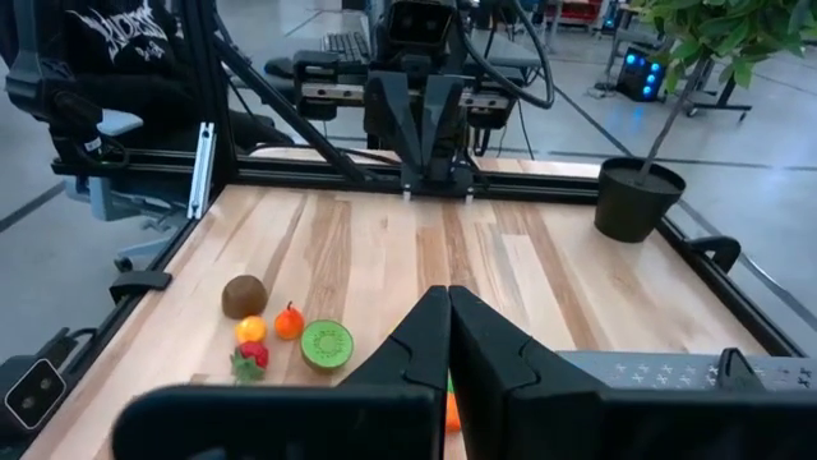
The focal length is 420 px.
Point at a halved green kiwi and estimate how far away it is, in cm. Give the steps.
Pixel: (327, 344)
Edge pixels: (301, 345), (352, 345)
Span in the image = 352 − 301 = 51 px
Real span ≈ 4.9 cm
Depth = focal length × real span / span in the image = 420 × 4.9 / 51 = 40.4 cm
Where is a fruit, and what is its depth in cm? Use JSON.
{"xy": [290, 318], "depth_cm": 43.4}
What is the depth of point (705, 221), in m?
2.526
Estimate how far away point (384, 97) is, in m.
0.306
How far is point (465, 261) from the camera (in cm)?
57.8
